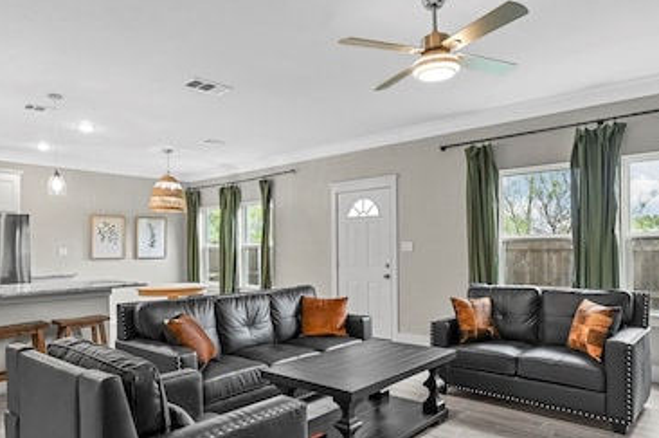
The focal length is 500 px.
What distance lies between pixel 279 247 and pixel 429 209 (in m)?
2.66

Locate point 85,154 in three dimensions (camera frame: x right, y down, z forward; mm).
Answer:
(-3508, -915, 7175)

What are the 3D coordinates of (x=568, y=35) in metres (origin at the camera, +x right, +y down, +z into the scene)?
(1.64, -1.25, 3.50)

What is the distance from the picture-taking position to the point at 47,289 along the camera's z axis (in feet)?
14.4

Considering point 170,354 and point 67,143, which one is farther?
point 67,143

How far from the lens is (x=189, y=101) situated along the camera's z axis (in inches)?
193

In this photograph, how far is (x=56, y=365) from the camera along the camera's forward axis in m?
1.69

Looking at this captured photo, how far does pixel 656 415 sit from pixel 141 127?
5636 millimetres

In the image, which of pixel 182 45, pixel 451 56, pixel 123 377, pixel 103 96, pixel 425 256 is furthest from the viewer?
pixel 425 256

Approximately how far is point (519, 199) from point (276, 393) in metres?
3.28

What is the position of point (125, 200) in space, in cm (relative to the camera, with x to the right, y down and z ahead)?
(-342, -28, 832)

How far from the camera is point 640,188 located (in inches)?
179

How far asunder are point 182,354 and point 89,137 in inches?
163

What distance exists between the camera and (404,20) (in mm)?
3208

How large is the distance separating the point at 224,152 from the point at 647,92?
520 centimetres

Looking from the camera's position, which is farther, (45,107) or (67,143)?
(67,143)

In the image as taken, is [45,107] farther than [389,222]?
No

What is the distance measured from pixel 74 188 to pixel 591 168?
703cm

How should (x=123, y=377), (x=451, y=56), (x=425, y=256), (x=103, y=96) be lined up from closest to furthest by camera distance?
(x=123, y=377) → (x=451, y=56) → (x=103, y=96) → (x=425, y=256)

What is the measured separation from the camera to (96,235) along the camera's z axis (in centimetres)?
783

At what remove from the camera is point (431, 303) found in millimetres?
5793

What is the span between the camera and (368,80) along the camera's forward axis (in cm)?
436

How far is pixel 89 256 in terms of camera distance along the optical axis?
776 centimetres
